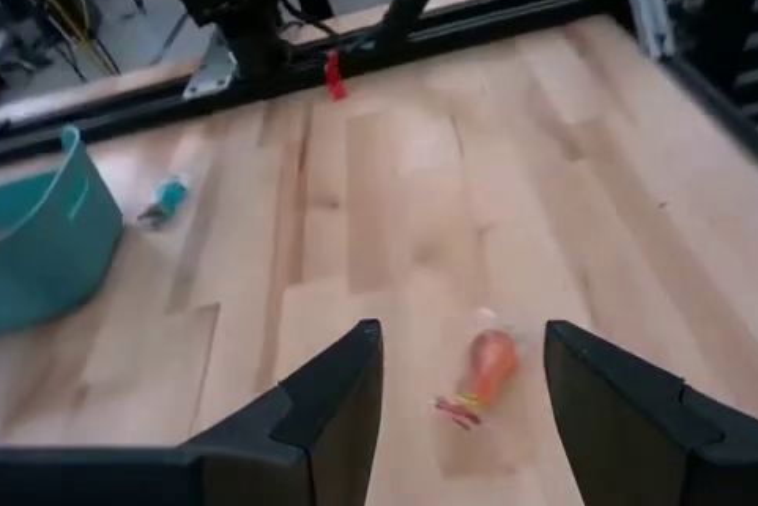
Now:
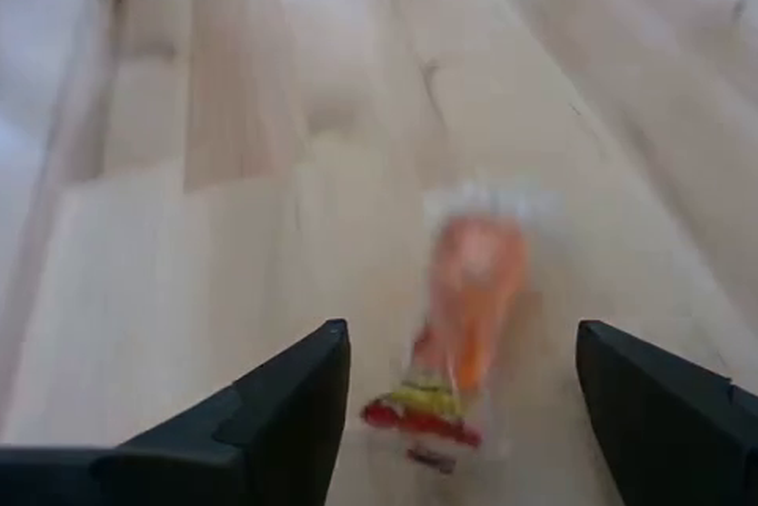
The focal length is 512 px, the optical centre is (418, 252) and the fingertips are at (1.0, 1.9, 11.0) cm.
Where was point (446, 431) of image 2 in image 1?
[468, 415]
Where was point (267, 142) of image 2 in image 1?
[391, 270]
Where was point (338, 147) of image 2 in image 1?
[427, 277]
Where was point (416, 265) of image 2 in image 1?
[462, 351]
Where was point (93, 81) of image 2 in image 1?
[292, 220]
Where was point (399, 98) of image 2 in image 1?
[462, 249]
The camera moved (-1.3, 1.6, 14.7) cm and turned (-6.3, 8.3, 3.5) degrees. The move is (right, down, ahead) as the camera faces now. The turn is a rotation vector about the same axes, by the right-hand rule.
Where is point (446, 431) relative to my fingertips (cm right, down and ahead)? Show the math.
Same point in image 1: (468, 415)
Lens distortion: small
Corrected for the turn = (468, 415) rotated by (6.3, -8.3, -3.5) degrees = (401, 353)
Shift in y = 353 - 431 = -78 px
Pixels from centre = 353 - 252 = 101 px
Depth = (focal length × move down - pixels from centre × move ahead) / shift = (512 × 1.6 - 101 × 14.7) / (-78) = (819.2 - 1484.7) / (-78) = -665.5 / (-78) = 8.5 cm
Right of the camera = (x - centre x) × depth / focal length = (446 - 418) × 8.5 / 512 = 0.5 cm
Down from the camera = (y - centre y) × depth / focal length = (431 - 252) × 8.5 / 512 = 3.0 cm
From the fingertips = (right, down, depth) - fingertips = (0.5, 3.0, 8.5) - (1.0, 1.9, 11.0) = (-0.5, 1.1, -2.5) cm
Is that point where the fingertips would close? maybe
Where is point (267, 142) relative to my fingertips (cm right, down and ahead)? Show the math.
Same point in image 1: (391, 270)
Lens distortion: small
Corrected for the turn = (391, 270) rotated by (6.3, -8.3, -3.5) degrees = (315, 217)
Shift in y = 217 - 142 = 75 px
Pixels from centre = 217 - 252 = -35 px
Depth = (focal length × move down - pixels from centre × move ahead) / shift = (512 × 1.6 - (-35) × 14.7) / 75 = (819.2 - (-514.5)) / 75 = 1333.7 / 75 = 17.8 cm
Right of the camera = (x - centre x) × depth / focal length = (267 - 418) × 17.8 / 512 = -5.2 cm
Down from the camera = (y - centre y) × depth / focal length = (142 - 252) × 17.8 / 512 = -3.8 cm
From the fingertips = (right, down, depth) - fingertips = (-5.2, -3.8, 17.8) - (1.0, 1.9, 11.0) = (-6.2, -5.7, 6.8) cm
Is that point where the fingertips would close? no
